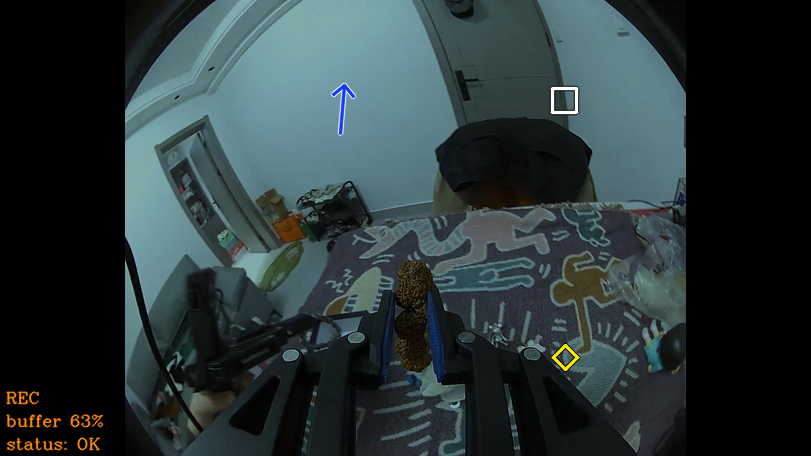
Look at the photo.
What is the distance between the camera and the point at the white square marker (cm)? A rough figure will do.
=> approximately 102 cm
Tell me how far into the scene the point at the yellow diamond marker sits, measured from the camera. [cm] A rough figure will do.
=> approximately 21 cm
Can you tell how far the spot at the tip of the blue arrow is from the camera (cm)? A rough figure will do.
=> approximately 132 cm
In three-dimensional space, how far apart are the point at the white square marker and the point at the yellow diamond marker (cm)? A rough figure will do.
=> approximately 171 cm
